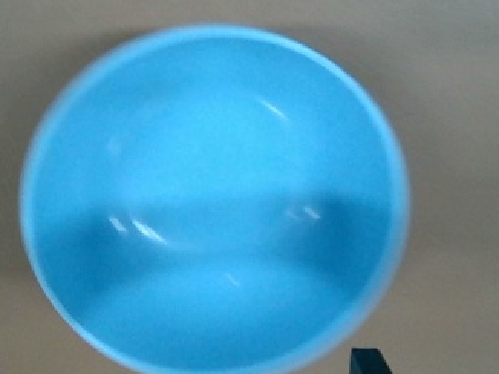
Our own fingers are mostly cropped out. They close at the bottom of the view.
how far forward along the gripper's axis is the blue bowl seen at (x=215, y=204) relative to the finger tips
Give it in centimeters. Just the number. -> 10.3
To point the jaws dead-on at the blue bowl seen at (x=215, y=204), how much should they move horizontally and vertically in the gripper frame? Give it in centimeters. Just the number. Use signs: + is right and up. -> [+1.0, +2.4]
